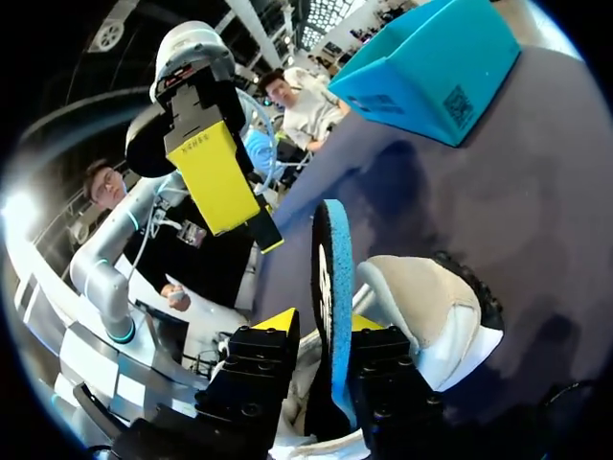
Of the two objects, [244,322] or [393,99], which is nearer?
[393,99]

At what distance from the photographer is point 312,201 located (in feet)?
1.77

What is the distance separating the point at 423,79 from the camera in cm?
14.3

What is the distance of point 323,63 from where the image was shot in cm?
464.4

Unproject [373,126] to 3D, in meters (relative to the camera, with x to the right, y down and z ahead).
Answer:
(0.128, -0.262, 0.425)

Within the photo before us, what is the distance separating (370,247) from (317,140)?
129.8cm

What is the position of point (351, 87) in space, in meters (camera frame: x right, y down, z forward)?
(0.057, -0.266, 0.288)

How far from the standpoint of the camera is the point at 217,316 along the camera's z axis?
2732 mm

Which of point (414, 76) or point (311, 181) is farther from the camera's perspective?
point (311, 181)

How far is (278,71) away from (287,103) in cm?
30.4

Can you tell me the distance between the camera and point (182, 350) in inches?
69.83

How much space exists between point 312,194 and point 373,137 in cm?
23.9

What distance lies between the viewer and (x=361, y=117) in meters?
0.52

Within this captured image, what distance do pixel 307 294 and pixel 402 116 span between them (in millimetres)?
344

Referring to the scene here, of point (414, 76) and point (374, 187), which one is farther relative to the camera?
point (374, 187)

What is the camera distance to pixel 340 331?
65 mm

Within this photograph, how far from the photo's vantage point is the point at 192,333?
2.20 metres
